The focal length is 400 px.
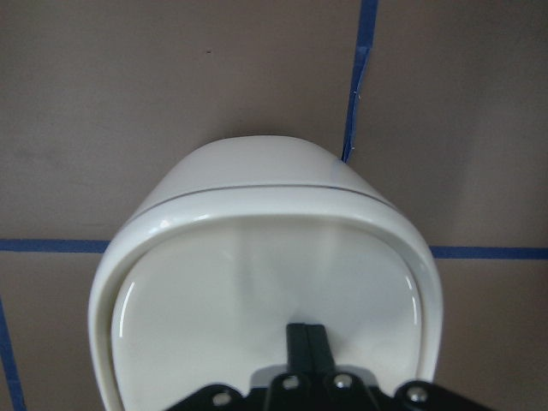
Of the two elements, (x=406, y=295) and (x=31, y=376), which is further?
(x=31, y=376)

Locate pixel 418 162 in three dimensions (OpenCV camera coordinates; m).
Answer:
(0.096, -0.029, 0.268)

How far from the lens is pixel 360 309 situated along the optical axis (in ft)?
0.508

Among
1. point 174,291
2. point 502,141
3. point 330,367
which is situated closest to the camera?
point 330,367

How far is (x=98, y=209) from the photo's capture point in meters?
0.265

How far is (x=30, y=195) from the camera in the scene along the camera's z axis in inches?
10.21

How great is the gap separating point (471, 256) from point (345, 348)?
0.598 feet

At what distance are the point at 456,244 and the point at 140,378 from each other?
0.234 metres

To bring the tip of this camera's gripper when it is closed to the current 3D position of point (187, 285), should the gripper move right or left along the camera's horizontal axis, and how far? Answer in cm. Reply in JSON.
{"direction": "left", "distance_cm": 4.4}

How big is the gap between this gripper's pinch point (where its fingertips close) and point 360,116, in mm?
154

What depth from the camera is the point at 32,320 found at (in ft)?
0.958

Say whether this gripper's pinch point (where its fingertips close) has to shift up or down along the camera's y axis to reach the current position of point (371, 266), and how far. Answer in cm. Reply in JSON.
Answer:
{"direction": "up", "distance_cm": 3.5}

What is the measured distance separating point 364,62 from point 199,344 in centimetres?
18.5

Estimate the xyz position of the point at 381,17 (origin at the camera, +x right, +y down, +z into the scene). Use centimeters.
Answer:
(6.2, -11.0, 23.3)

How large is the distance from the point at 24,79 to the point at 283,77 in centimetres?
15.3

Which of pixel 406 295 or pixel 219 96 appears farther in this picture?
pixel 219 96

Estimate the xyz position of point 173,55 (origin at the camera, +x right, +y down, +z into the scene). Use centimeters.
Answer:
(-6.0, -8.8, 23.3)

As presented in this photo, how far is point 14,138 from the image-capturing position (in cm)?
24.5

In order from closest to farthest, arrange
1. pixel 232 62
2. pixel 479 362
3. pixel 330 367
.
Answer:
pixel 330 367 → pixel 232 62 → pixel 479 362

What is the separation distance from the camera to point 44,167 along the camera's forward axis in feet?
0.830

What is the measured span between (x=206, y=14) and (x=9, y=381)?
311mm

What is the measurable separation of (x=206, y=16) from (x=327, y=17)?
0.228 feet

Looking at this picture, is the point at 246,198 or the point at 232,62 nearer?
the point at 246,198

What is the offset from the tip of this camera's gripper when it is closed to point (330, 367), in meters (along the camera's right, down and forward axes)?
(0.005, -0.007, -0.036)

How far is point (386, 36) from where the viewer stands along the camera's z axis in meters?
0.237

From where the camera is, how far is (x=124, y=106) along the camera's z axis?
0.242 meters

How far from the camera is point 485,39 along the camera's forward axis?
0.792 ft
